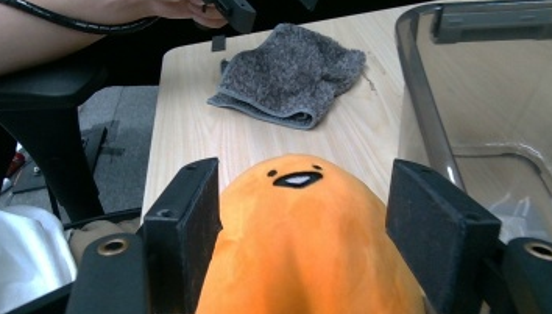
Along the camera's viewing axis, the surface at column 463, row 8 is 25.0 cm out.
Checking the surface at column 138, row 121 against the surface at column 0, row 222, the one with less depth is the surface at column 0, row 222.
Measured from the camera, the surface at column 228, row 102 is 40.2 cm away.
Looking through the camera, the surface at column 384, row 44 is about 47.0 cm away.
Along the depth axis, the surface at column 138, row 113 lies beyond the surface at column 323, row 141 by 119.6 cm.
Between the surface at column 323, row 141 and the surface at column 463, row 8, the distance is 16.4 cm.
The direct distance between the surface at column 0, row 222 and the surface at column 138, row 113 works out to 126.0 cm.
